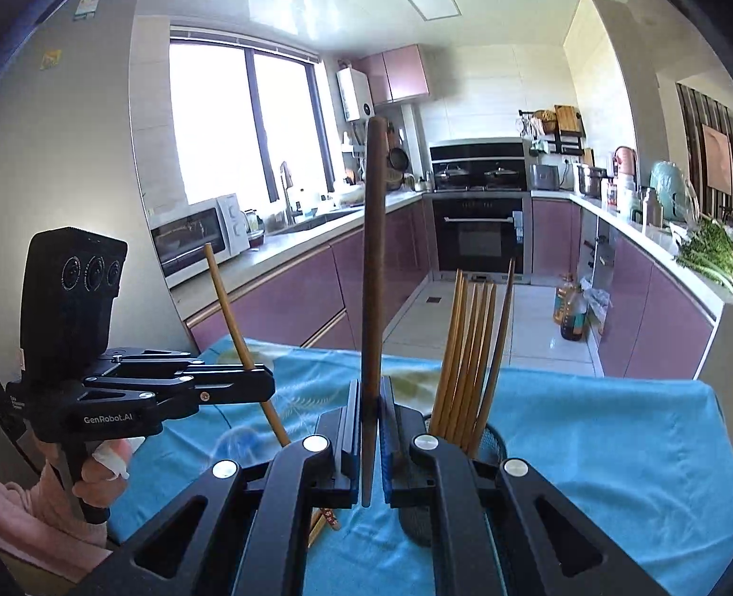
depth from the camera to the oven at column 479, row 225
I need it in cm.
Looks like 225.2cm.

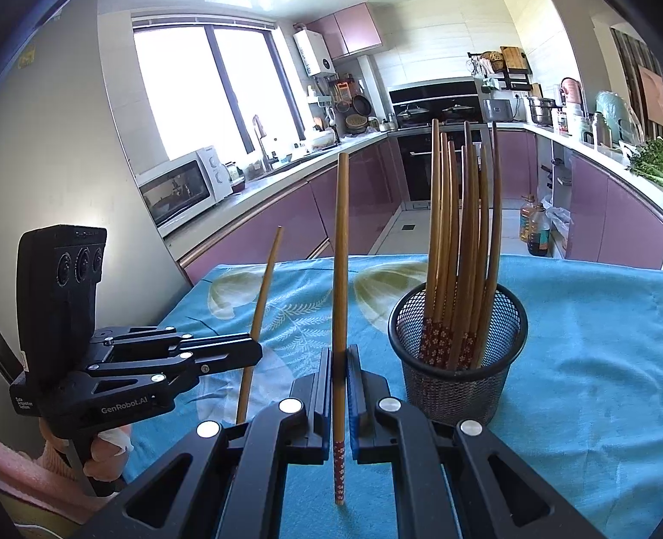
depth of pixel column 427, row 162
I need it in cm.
Looks like 215.8cm.

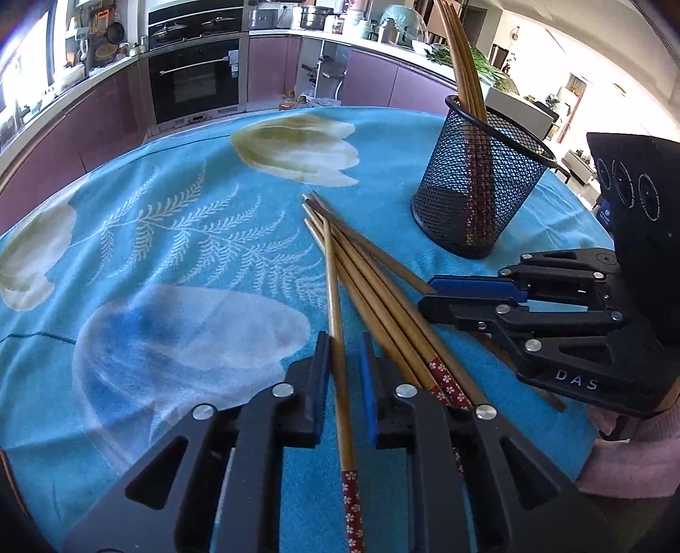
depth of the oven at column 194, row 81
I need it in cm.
Looks like 143.9cm.

